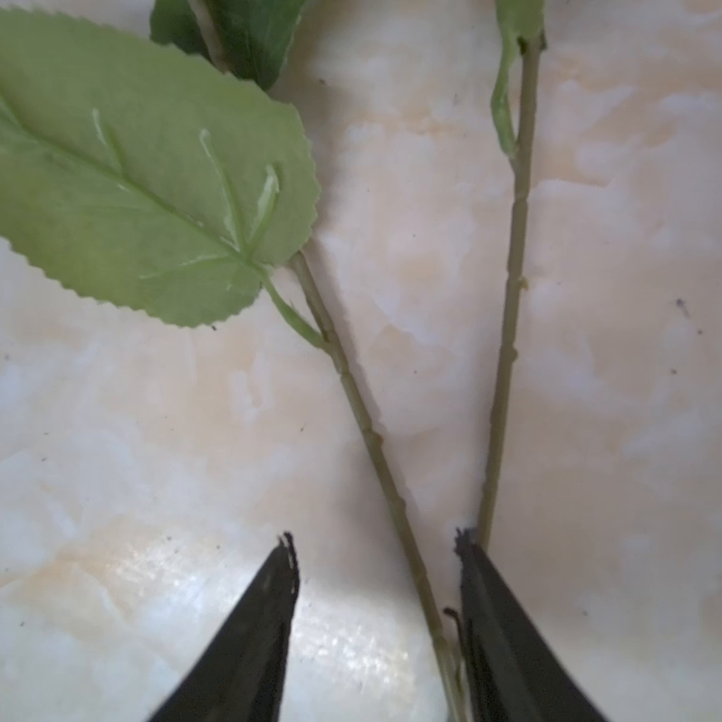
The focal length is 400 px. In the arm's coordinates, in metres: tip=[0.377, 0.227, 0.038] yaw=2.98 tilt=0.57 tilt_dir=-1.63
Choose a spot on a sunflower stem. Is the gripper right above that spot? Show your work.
Sunflower stem: pixel (369, 437)
Going straight down, the gripper lands at: (382, 546)
Gap right in the image ~ -0.004 m
Gap up in the image ~ 0.029 m
Image right, in the arm's axes = (cos(yaw), sin(yaw)) = (cos(2.98), sin(2.98)) = (-0.987, 0.161)
Image up, in the arm's axes = (-sin(yaw), cos(yaw)) = (-0.161, -0.987)
Move = gap right * image right + gap up * image up = -0.004 * (-0.987, 0.161) + 0.029 * (-0.161, -0.987) = (-0.001, -0.029) m
Goal = tip + move = (0.377, 0.227) + (-0.001, -0.029) = (0.376, 0.198) m
Length of the move = sqrt((-0.001)**2 + (-0.029)**2) = 0.029 m
Lined up (within 0.02 m)? 0.029 >= 0.02, so no
